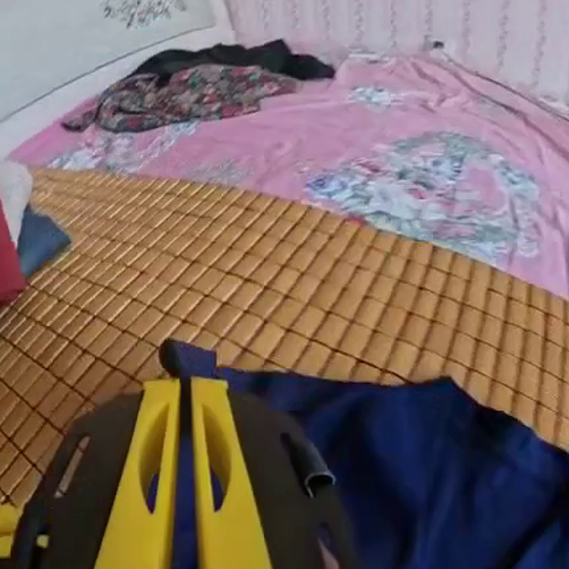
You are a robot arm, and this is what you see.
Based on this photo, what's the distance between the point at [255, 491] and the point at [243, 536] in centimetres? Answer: Approximately 1.2 centimetres.
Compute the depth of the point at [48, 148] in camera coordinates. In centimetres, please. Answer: The depth is 74.7 centimetres.
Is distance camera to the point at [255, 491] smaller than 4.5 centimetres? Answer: no
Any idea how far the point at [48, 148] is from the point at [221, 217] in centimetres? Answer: They're about 59.8 centimetres apart.
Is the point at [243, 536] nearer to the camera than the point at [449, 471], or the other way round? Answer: The point at [243, 536], I think.
